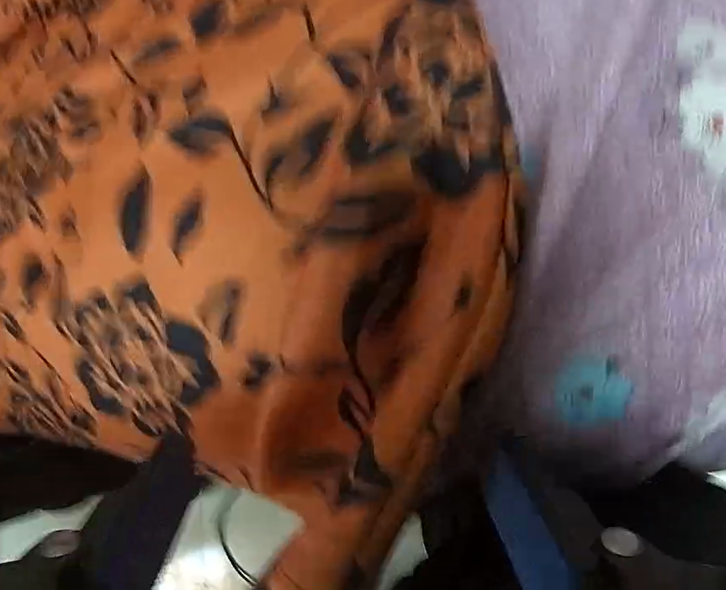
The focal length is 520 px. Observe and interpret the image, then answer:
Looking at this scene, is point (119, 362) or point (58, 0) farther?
point (58, 0)

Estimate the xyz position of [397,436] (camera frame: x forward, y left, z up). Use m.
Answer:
(0.132, -0.009, -0.037)

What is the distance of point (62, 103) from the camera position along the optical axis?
210mm

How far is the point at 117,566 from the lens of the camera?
7.2cm

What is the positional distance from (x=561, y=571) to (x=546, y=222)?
0.091m

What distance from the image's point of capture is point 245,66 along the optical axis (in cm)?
16.2

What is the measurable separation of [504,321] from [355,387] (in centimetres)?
4.4

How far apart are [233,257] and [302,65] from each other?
64mm

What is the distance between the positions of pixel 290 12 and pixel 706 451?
194mm

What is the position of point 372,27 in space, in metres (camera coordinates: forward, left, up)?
(0.145, -0.004, 0.082)

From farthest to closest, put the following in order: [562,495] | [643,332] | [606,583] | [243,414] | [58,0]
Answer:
[58,0]
[243,414]
[643,332]
[562,495]
[606,583]

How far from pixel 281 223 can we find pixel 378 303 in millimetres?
37

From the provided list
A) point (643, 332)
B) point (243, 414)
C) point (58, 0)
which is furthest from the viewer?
point (58, 0)

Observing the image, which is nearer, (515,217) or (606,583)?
(606,583)

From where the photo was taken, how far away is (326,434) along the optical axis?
14.2 cm

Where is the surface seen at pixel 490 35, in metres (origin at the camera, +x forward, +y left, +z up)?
(0.139, -0.039, 0.077)

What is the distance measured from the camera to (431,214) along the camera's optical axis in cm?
13.2

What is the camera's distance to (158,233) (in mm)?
168

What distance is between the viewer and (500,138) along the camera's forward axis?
0.130m

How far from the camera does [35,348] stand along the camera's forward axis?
0.651 feet

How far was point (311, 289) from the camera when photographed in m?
0.140

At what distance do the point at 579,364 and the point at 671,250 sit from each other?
0.040 meters
